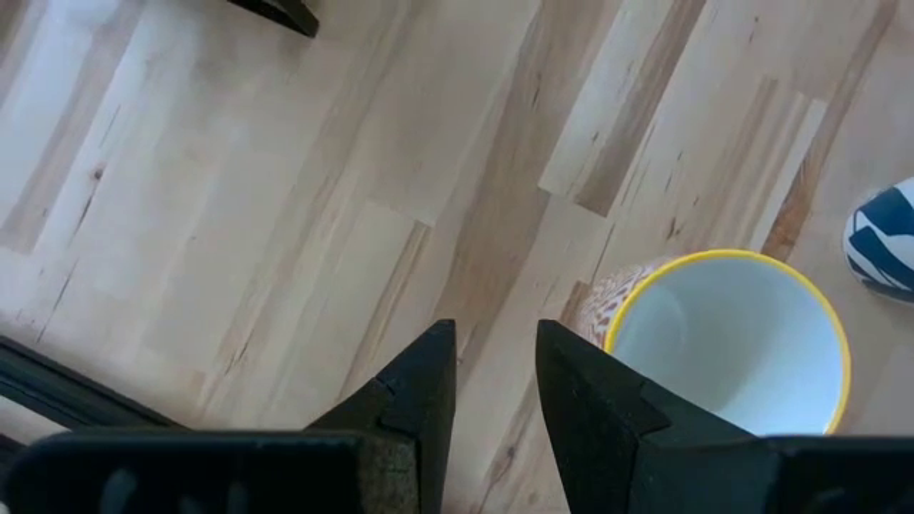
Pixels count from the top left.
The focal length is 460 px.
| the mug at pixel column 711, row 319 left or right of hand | right |
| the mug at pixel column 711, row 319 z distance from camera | 26.2 cm |
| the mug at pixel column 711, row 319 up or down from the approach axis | down |
